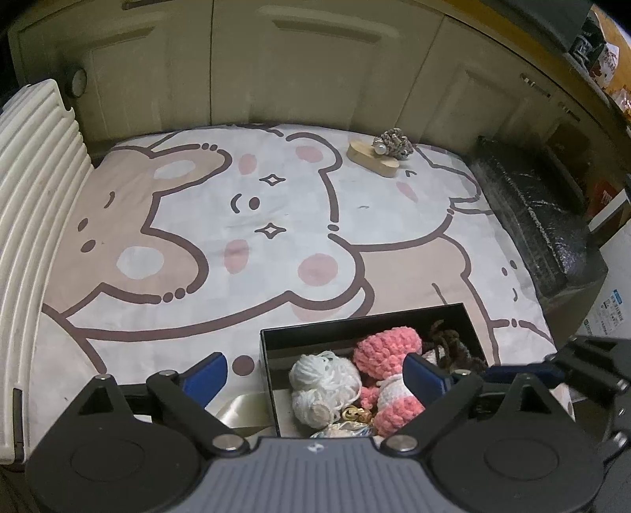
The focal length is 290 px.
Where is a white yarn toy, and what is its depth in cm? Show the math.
Location: (325, 381)
Endpoints: (295, 362), (343, 409)
Apparent size = √((343 − 295)² + (409 − 362)²) = 67 px
Actual size ≈ 5.3 cm
Distance = focal length × actual size / apparent size = 290 × 5.3 / 67 = 22.9 cm
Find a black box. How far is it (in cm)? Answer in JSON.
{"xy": [355, 322], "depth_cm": 23.6}
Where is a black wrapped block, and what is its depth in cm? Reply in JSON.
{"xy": [532, 221], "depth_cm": 37.8}
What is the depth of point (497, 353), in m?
0.306
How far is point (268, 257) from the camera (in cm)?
31.1
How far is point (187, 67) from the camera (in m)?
0.311
